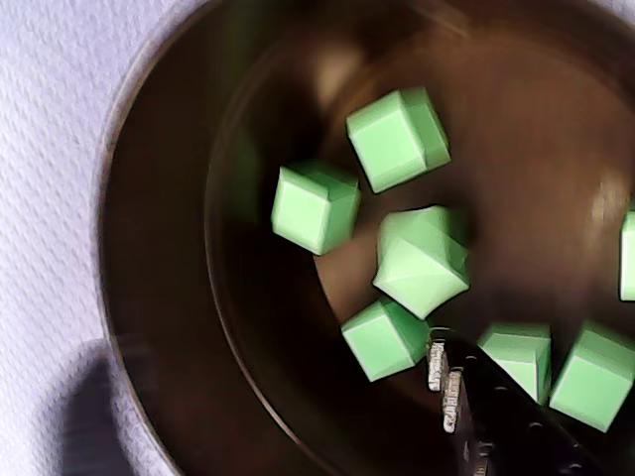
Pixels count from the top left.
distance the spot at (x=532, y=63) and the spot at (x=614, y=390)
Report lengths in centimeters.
11.3 centimeters

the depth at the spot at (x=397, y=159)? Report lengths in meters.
0.181 meters

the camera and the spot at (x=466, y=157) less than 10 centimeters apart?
nope

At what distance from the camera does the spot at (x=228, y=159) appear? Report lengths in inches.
7.8 inches

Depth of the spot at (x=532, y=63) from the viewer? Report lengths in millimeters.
168 millimeters

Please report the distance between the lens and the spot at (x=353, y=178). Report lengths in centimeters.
21.0 centimeters

